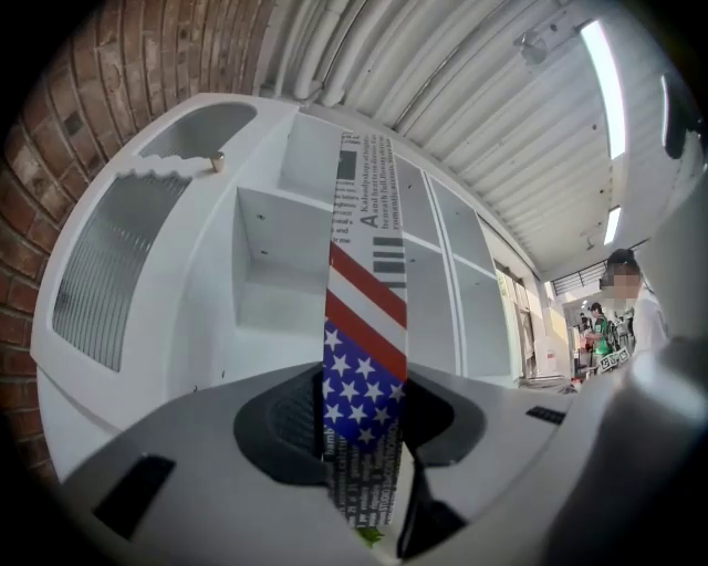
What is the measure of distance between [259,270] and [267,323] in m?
0.133

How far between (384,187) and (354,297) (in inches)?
3.07

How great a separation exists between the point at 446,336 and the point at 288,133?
23.03 inches

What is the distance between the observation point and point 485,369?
1.297ft

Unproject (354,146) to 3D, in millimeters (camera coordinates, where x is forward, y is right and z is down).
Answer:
(112, -1, -109)

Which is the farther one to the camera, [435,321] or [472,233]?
[472,233]

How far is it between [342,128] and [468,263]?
473 millimetres

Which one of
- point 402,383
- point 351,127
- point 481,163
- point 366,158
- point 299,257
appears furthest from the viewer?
point 481,163

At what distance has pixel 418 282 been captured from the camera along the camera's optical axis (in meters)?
0.377

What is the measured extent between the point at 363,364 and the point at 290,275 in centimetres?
37.6

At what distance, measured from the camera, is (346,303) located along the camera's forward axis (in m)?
0.089

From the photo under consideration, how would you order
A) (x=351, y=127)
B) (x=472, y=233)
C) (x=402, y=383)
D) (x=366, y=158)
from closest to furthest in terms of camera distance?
(x=402, y=383) < (x=366, y=158) < (x=472, y=233) < (x=351, y=127)

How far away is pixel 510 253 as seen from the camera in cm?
196.3

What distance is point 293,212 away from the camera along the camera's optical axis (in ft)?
0.786

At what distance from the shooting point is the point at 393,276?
93mm

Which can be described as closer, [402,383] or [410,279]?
[402,383]

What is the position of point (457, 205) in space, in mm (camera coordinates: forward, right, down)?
(536, 382, -291)

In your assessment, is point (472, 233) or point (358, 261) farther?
point (472, 233)

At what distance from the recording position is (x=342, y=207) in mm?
100

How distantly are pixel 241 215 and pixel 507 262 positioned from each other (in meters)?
3.337

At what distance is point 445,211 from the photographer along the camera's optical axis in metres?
0.571

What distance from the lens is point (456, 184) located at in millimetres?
1218

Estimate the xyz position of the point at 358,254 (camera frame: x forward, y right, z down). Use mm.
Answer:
(95, 2, -16)
